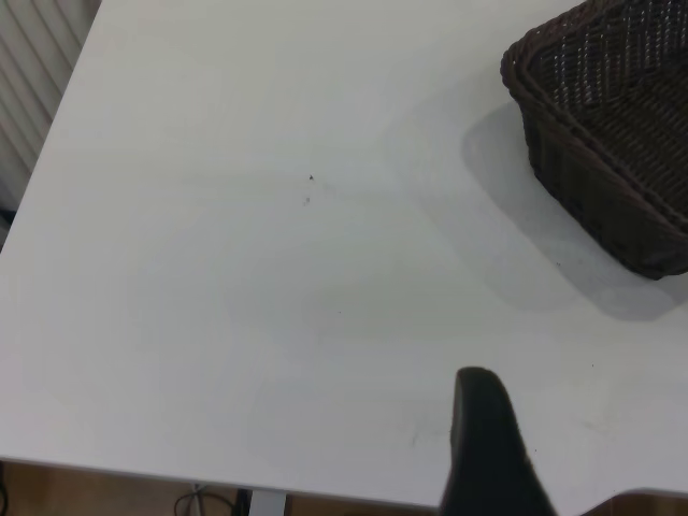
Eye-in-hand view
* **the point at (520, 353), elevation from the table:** 0.0 cm
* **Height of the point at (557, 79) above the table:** 5.0 cm
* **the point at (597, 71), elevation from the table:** 3.6 cm
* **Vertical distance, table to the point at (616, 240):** 2.6 cm
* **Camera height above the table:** 42.2 cm
